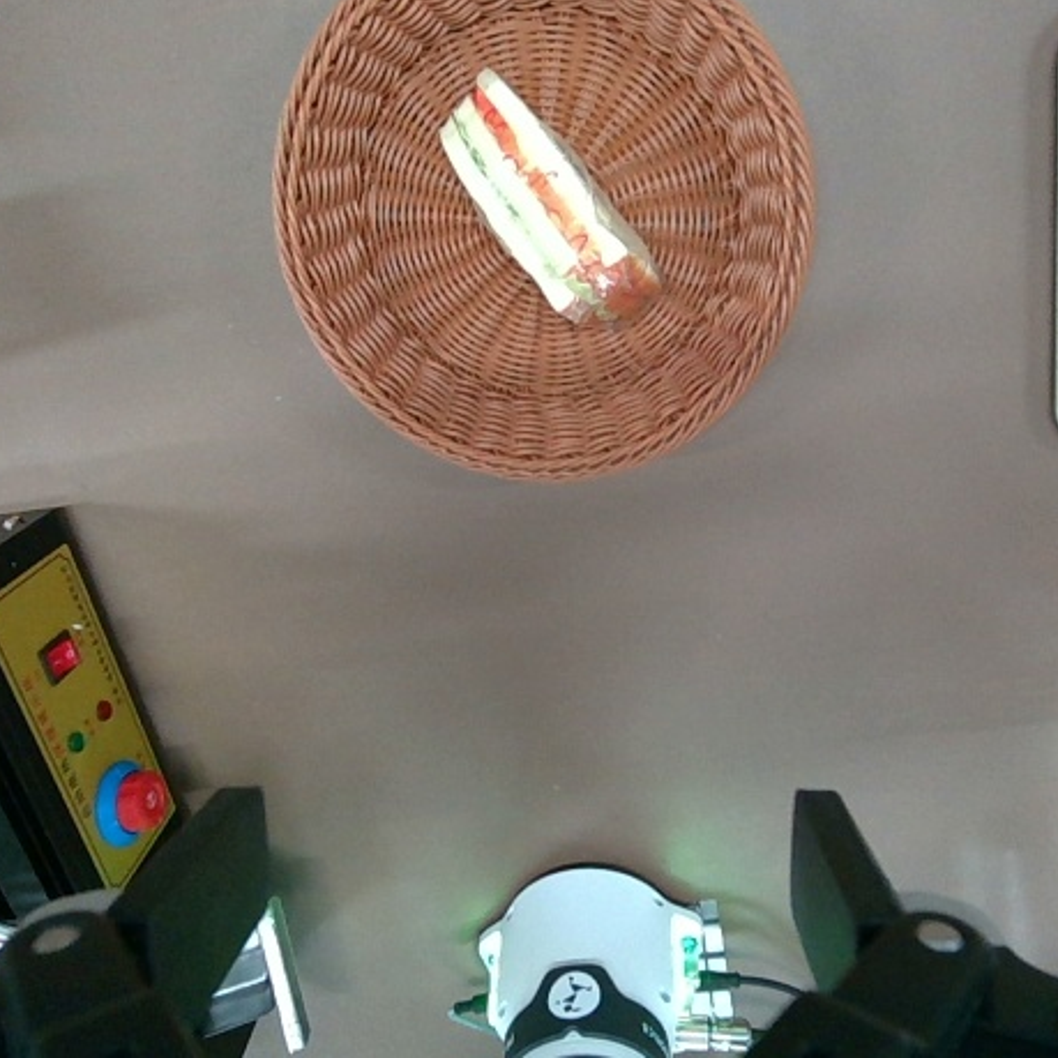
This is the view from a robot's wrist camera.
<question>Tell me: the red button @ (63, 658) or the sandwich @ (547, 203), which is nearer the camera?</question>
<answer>sandwich</answer>
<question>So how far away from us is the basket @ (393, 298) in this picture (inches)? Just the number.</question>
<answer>21.4</answer>
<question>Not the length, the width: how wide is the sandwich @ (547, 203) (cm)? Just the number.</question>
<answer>5.3</answer>
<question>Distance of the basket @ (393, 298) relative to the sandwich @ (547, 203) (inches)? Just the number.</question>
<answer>5.8</answer>
